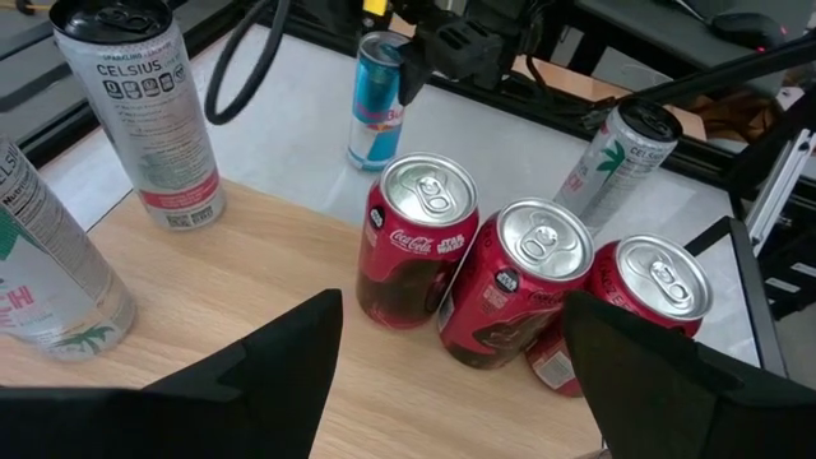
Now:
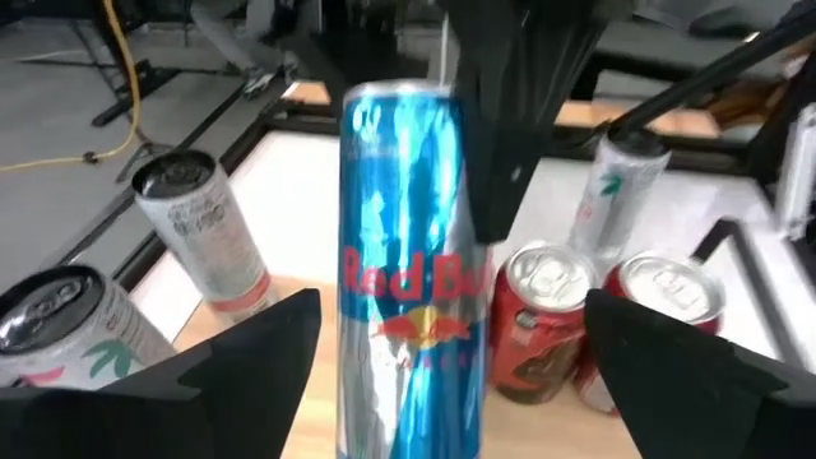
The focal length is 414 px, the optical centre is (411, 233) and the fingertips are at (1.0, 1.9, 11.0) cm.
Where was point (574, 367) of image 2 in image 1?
[534, 340]
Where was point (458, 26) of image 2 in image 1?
out of view
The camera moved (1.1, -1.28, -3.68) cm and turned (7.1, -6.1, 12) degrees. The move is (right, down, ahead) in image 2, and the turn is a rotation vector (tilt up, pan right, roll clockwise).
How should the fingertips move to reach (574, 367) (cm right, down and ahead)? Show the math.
Same point in image 1: (534, 340)
Lens distortion: small
Corrected for the turn = (534, 340) rotated by (-7.1, 6.1, -12) degrees = (616, 367)
Shift in x = 616 - 574 = 42 px
Pixels from centre = 616 - 411 = 205 px
Depth = (focal length × move right - pixels from centre × move ahead) / shift = (414 × 1.1 - 205 × (-3.68)) / 42 = (455.4 - (-754.4)) / 42 = 1209.8 / 42 = 28.8 cm
Right of the camera = (x - centre x) × depth / focal length = (574 - 411) × 28.8 / 414 = 11.3 cm
Down from the camera = (y - centre y) × depth / focal length = (367 - 233) × 28.8 / 414 = 9.3 cm
From the fingertips = (right, down, depth) - fingertips = (11.3, 9.3, 28.8) - (1.0, 1.9, 11.0) = (10.3, 7.4, 17.8) cm
Would the fingertips close on that exact spot? no
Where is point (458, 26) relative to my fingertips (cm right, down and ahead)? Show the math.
Same point in image 1: out of view, so can't triangulate
Depth by eye ≈ 10.9 cm
Right of the camera = (x - centre x) × depth / focal length = (458 - 411) × 10.9 / 414 = 1.2 cm
Down from the camera = (y - centre y) × depth / focal length = (26 - 233) × 10.9 / 414 = -5.5 cm
From the fingertips = (right, down, depth) - fingertips = (1.2, -5.5, 10.9) - (1.0, 1.9, 11.0) = (0.2, -7.4, -0.1) cm
Would the fingertips close on that exact spot? no
